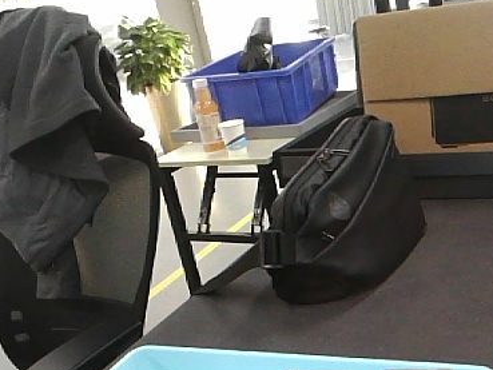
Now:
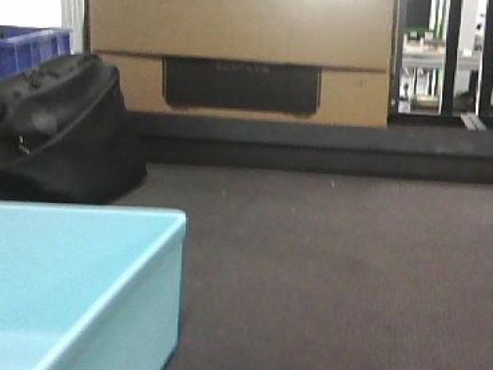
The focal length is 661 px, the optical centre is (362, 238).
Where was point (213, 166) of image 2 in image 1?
[486, 198]
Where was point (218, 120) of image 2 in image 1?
[489, 155]
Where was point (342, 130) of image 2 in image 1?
out of view
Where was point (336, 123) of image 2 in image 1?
out of view
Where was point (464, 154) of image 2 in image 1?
out of view
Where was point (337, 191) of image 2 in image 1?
out of view
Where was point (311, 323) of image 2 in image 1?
out of view
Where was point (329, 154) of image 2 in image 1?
out of view
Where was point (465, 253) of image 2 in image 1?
out of view
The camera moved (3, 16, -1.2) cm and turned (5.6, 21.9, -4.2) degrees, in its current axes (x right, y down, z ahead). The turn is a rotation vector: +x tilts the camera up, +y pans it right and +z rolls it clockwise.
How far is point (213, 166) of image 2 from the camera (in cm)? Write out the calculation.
In image 1: (486, 198)
Lens distortion: small
Without the rotation = (486, 198) rotated by (-5.6, -21.9, 4.2) degrees = (230, 263)
Shift in y = 263 − 166 = 97 px
Pixels from centre = 263 − 238 = 25 px
Depth = (focal length × move down − pixels from centre × move ahead) / shift = (661 × 16 − 25 × (-1.2)) / 97 = (10576 − (-30)) / 97 = 10606 / 97 = 109.3 cm
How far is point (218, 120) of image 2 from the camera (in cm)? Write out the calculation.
In image 1: (489, 155)
Lens distortion: small
Without the rotation = (489, 155) rotated by (-5.6, -21.9, 4.2) degrees = (237, 221)
Shift in y = 221 − 120 = 101 px
Pixels from centre = 221 − 238 = -17 px
Depth = (focal length × move down − pixels from centre × move ahead) / shift = (661 × 16 − (-17) × (-1.2)) / 101 = (10576 − 20.4) / 101 = 10555.6 / 101 = 104.5 cm
